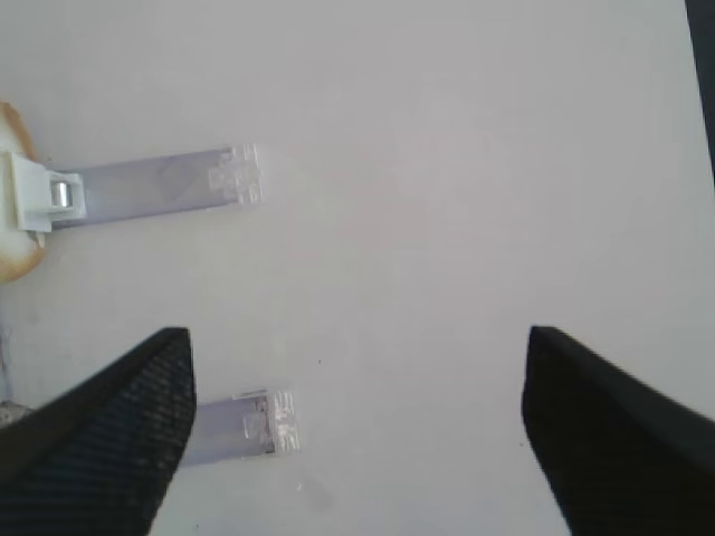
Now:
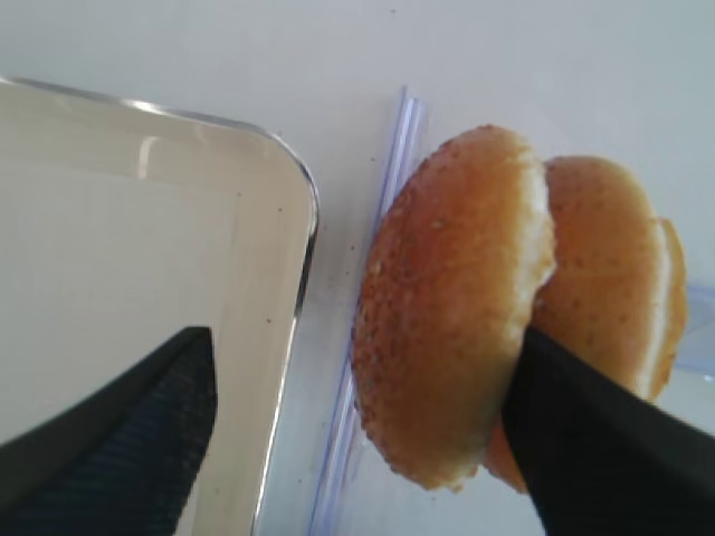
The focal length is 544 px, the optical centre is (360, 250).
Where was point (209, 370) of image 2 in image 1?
on the gripper
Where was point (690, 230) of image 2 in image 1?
[157, 124]
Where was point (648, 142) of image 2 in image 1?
[107, 82]
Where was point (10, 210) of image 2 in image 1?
out of view
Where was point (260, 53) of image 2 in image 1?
out of view
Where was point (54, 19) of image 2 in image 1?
out of view
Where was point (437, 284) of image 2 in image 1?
out of view
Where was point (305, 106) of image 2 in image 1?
out of view
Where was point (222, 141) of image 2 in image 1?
out of view
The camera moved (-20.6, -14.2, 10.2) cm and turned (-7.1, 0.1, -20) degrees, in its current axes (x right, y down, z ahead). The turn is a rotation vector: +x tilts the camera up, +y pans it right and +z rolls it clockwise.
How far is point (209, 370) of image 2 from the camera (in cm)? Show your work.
Match in image 1: it moves with the camera, so can't triangulate
Estimated depth ≈ 11.8 cm
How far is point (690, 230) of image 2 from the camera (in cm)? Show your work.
Match in image 1: (157, 124)
Lens distortion: small
Corrected for the turn = (157, 124) rotated by (7.1, -0.1, 20) degrees = (217, -14)
Shift in x = 217 - 690 = -473 px
Pixels from centre = 217 - 360 = -143 px
Depth = (focal length * move right - pixels from centre * move ahead) / shift = (544 * (-20.6) - (-143) * 10.2) / (-473) = (-11206.4 - (-1458.6)) / (-473) = -9747.8 / (-473) = 20.6 cm
